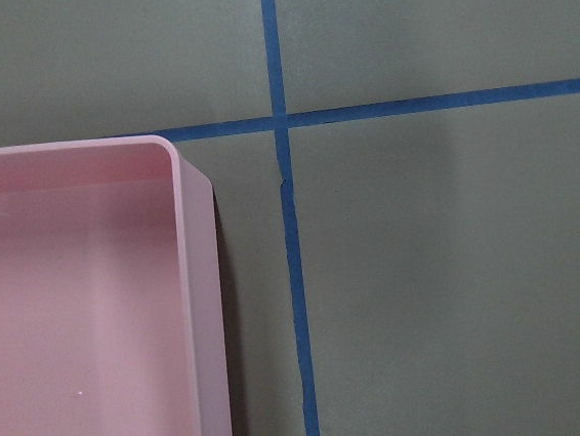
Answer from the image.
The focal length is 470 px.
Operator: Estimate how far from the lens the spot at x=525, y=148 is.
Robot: Roughly 13.2 inches from the viewpoint.
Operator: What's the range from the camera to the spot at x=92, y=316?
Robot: Roughly 14.2 inches.
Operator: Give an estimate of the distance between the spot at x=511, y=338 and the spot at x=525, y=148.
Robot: 5.4 inches
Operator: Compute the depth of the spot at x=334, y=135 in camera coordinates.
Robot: Roughly 13.7 inches.
